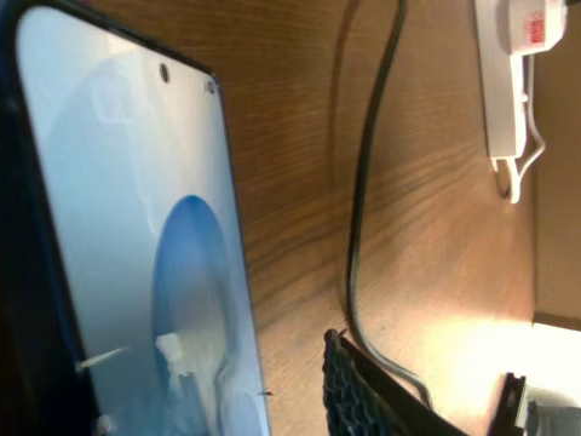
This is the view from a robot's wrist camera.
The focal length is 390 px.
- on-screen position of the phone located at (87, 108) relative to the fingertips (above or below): above
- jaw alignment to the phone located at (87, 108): left by 28 millimeters; up by 59 millimeters
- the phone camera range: 72 millimeters
